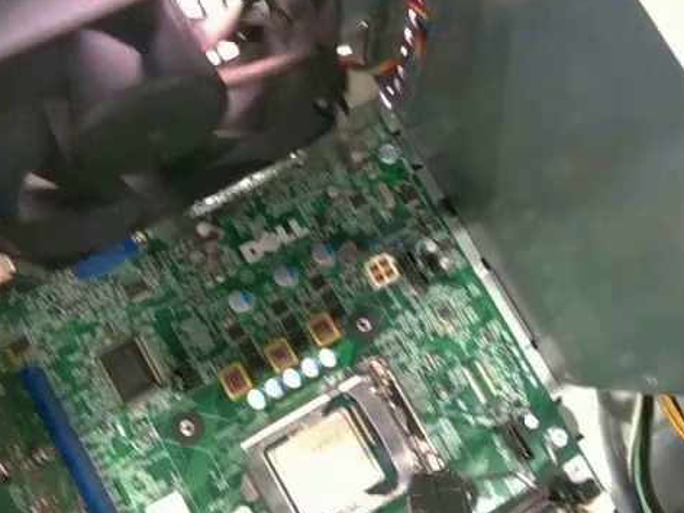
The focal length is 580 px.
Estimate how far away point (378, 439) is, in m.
0.214
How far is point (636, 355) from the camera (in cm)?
16.7
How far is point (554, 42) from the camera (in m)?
0.127
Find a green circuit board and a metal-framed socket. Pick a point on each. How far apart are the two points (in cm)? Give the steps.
Green circuit board: pixel (158, 452), depth ≈ 20.9 cm
Metal-framed socket: pixel (391, 425), depth ≈ 21.7 cm
Offset across the image ≈ 8.6 cm
Depth offset = 21.7 − 20.9 = 0.8 cm
Total distance = √(offset across the image² + depth offset²) = √(8.6² + 0.8²) = 8.6 cm
